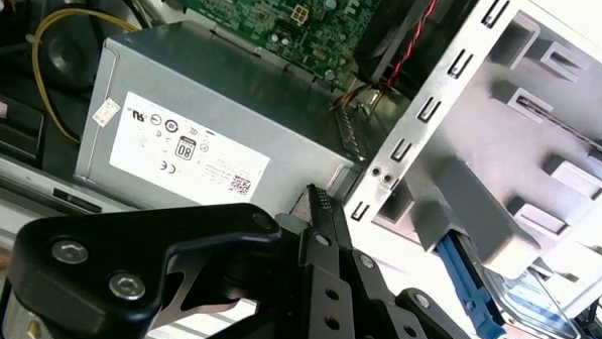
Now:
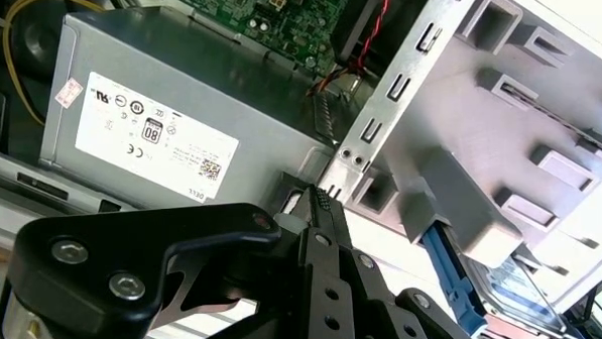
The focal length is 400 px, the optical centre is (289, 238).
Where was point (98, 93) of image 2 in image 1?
[134, 112]
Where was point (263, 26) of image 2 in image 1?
[285, 41]
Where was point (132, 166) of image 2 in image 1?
[164, 182]
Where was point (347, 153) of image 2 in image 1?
[376, 171]
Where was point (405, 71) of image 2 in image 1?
[437, 94]
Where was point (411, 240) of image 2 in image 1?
[426, 248]
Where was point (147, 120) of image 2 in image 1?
[181, 138]
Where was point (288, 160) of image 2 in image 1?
[318, 177]
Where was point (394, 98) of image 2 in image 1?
[424, 119]
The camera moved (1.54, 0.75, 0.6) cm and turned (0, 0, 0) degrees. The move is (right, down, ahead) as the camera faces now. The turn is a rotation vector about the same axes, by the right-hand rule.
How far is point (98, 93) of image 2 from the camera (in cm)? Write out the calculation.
Match in image 1: (134, 112)
Lens distortion: small
Corrected for the turn = (134, 112) rotated by (0, 0, 0) degrees = (134, 112)
Disparity in x = 134 − 98 = 36 px
Pixels from centre = 134 − 289 = -155 px
Depth = (focal length × move right − pixels from centre × move ahead) ÷ disparity = (400 × 1.54 − (-155) × 0.6) ÷ 36 = (616 − (-93)) ÷ 36 = 709 ÷ 36 = 19.7 cm
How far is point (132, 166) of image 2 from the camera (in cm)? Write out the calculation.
Match in image 1: (164, 182)
Lens distortion: small
Corrected for the turn = (164, 182) rotated by (0, 0, 0) degrees = (164, 182)
Disparity in x = 164 − 132 = 32 px
Pixels from centre = 164 − 289 = -125 px
Depth = (focal length × move right − pixels from centre × move ahead) ÷ disparity = (400 × 1.54 − (-125) × 0.6) ÷ 32 = (616 − (-75)) ÷ 32 = 691 ÷ 32 = 21.6 cm
